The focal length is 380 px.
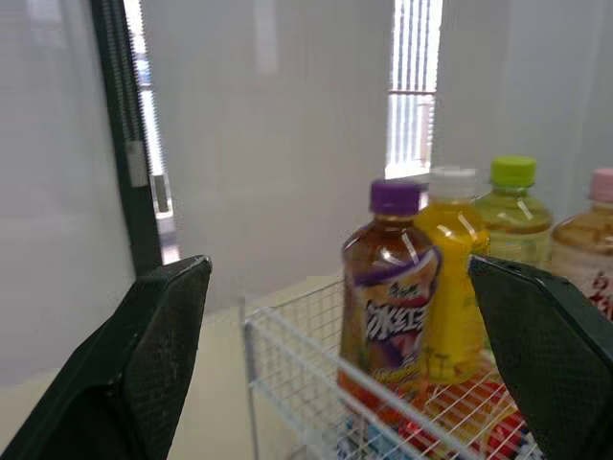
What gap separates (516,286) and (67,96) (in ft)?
2.276

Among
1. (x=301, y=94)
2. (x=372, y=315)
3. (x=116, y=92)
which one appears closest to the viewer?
(x=372, y=315)

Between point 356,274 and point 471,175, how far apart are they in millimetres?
103

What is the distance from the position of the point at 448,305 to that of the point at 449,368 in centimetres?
4.8

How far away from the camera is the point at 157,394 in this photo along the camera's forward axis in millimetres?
66

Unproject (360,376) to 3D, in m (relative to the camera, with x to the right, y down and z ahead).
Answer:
(0.030, 0.086, 0.219)

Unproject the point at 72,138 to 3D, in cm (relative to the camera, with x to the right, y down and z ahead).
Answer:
(-37.9, -14.5, 60.1)

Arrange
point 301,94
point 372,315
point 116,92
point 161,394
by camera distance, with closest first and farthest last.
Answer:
point 161,394, point 372,315, point 116,92, point 301,94

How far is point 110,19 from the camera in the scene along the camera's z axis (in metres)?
0.570

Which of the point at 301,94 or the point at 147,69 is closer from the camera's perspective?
the point at 147,69

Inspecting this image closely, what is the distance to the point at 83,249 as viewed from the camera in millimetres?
649

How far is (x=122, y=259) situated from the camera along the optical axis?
693 mm

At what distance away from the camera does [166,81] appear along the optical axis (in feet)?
2.161

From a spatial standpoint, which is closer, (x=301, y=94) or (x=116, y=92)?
(x=116, y=92)

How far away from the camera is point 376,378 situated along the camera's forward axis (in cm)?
22.4

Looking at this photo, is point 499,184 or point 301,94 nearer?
point 499,184

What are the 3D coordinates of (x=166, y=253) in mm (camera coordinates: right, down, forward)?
(-278, 48, 739)

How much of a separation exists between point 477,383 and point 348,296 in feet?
0.456

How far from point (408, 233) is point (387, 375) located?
0.278ft

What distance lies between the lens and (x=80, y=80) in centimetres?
59.2

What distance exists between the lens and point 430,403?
27.0 cm

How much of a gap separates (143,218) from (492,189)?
599mm

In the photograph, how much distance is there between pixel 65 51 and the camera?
0.573m
